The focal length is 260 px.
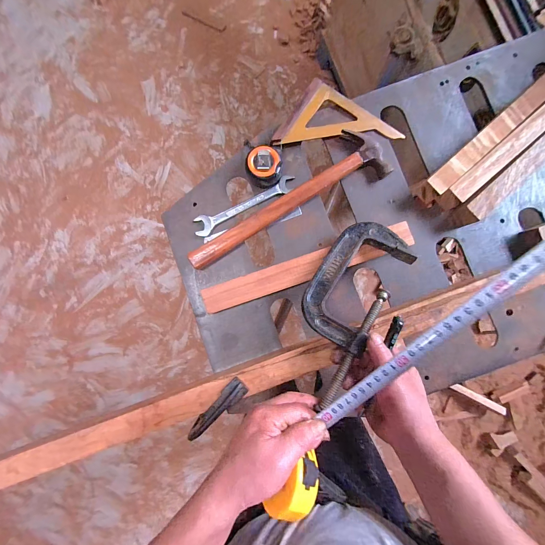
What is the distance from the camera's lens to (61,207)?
1.252 metres

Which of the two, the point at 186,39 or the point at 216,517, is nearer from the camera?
the point at 216,517

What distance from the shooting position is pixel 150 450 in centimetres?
122.2

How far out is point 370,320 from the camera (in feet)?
1.139

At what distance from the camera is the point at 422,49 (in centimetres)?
72.6

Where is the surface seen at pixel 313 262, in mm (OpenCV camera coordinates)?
(64, -16, 403)

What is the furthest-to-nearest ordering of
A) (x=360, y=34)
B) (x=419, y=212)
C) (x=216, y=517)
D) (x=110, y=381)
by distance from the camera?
1. (x=110, y=381)
2. (x=360, y=34)
3. (x=419, y=212)
4. (x=216, y=517)

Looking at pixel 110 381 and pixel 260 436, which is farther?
pixel 110 381

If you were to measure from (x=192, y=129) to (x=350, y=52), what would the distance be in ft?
2.553

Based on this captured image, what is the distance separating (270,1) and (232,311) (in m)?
1.686

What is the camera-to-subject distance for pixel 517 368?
42.19 inches

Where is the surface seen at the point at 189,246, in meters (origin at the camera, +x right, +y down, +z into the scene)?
(-0.140, -0.043, 0.432)

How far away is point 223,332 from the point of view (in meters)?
0.425

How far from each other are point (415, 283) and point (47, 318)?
1.558m

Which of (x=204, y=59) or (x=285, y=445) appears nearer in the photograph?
(x=285, y=445)

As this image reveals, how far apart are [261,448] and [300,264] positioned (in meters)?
0.249

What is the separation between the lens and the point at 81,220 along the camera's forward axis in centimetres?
123.5

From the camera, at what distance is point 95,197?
1254 mm

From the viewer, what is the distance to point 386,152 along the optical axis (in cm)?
43.5

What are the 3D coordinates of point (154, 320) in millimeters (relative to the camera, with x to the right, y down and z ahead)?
(-552, 225, 1204)

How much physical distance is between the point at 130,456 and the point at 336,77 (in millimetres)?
2013

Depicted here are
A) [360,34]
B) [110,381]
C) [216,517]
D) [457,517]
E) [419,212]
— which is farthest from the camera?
[110,381]

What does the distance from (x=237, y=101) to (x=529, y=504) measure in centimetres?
219.7
